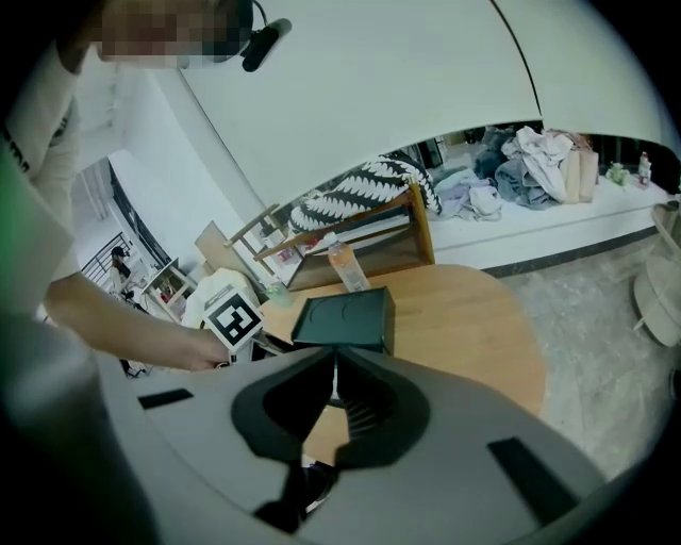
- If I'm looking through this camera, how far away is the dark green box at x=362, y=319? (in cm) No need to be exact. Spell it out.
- thirty-four centimetres
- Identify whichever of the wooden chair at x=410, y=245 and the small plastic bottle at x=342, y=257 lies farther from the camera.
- the wooden chair
